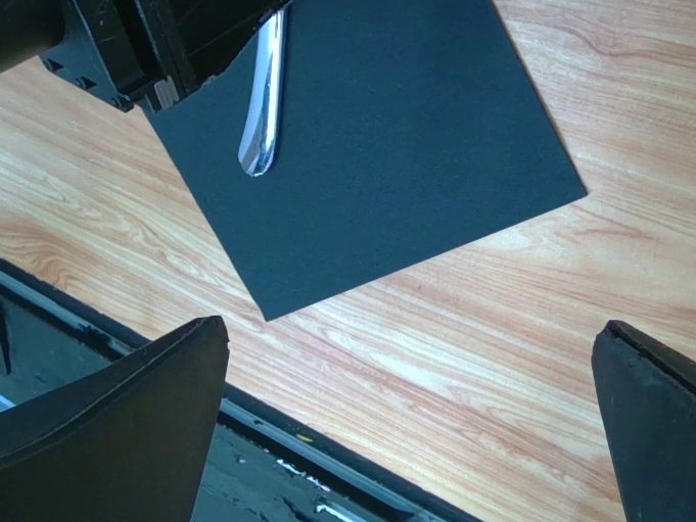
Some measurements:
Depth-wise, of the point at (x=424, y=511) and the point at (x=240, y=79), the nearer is the point at (x=240, y=79).
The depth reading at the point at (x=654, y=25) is twenty-one centimetres.
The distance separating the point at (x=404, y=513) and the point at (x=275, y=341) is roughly thirteen centimetres.
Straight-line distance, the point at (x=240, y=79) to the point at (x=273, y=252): nine centimetres.
